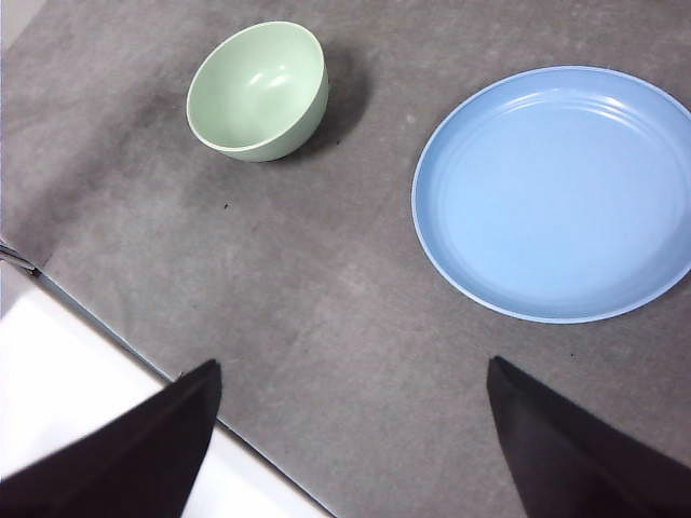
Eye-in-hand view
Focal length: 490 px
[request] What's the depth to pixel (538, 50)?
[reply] Estimated at 16.4 in.
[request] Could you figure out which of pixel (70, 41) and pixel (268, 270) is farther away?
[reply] The farther one is pixel (70, 41).
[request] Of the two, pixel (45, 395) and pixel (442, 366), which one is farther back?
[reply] I think pixel (45, 395).
